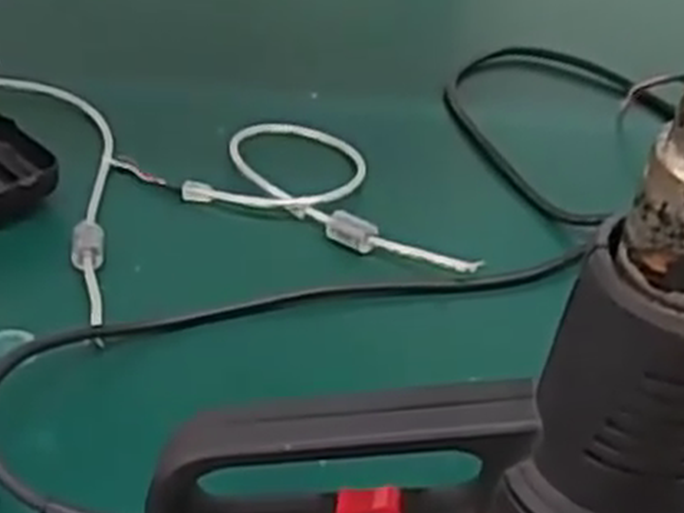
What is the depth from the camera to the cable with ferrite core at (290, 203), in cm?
59.4
